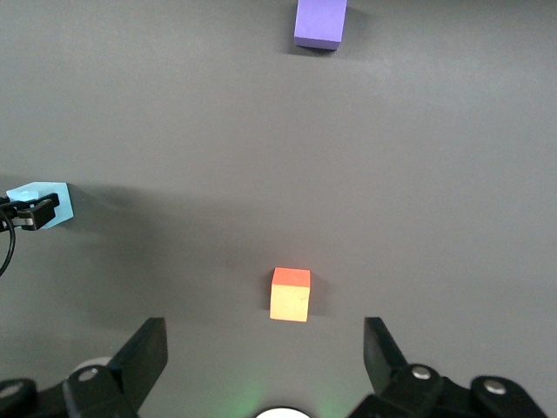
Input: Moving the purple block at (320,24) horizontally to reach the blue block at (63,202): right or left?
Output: left
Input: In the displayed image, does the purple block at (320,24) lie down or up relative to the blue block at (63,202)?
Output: up
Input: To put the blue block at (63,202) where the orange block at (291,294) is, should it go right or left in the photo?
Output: right
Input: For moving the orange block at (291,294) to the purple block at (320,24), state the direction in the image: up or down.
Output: up
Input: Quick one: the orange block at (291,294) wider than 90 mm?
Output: nope
